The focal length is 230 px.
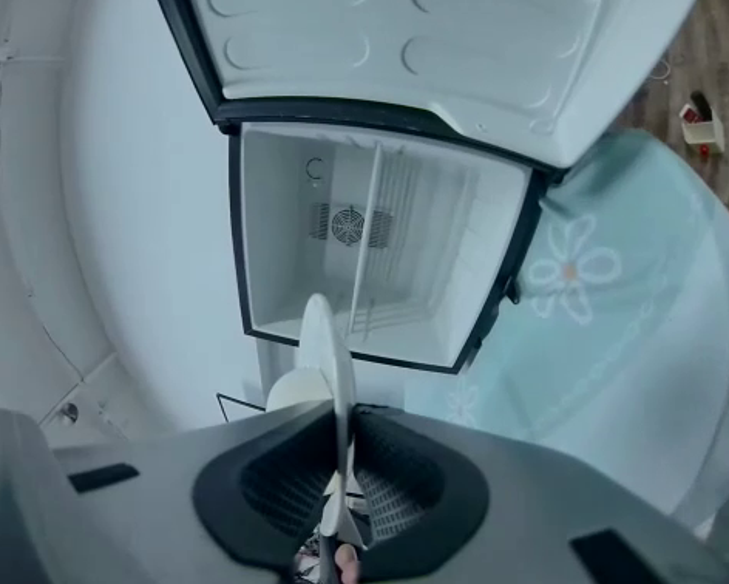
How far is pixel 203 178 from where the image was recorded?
0.725 metres

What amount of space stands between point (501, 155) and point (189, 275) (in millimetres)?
1233

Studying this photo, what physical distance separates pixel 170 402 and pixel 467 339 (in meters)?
2.572

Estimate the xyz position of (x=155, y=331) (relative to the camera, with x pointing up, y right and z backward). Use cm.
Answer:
(-27.1, -136.6, -118.6)

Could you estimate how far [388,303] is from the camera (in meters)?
0.579

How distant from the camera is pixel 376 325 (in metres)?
0.501

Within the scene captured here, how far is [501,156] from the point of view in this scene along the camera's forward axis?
24.8 centimetres

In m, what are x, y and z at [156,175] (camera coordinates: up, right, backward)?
(0.503, -0.886, -0.715)

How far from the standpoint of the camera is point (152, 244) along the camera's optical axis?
0.880 m

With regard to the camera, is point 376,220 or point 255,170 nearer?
point 255,170

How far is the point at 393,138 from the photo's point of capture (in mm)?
257

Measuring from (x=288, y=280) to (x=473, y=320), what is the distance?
0.406 meters

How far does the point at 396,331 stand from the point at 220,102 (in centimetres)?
48.2

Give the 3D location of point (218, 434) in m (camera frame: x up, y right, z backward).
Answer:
(-0.047, -0.046, -0.060)

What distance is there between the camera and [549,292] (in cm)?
26.8

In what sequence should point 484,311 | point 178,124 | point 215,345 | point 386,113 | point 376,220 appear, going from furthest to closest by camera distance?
point 215,345
point 178,124
point 376,220
point 484,311
point 386,113

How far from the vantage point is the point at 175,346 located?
48.29 inches

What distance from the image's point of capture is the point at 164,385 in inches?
60.02

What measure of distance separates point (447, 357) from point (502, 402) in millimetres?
139

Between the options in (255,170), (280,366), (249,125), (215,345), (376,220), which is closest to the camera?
(249,125)

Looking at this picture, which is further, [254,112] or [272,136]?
[272,136]

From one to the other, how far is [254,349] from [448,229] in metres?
1.090

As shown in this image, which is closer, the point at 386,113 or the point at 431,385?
the point at 386,113
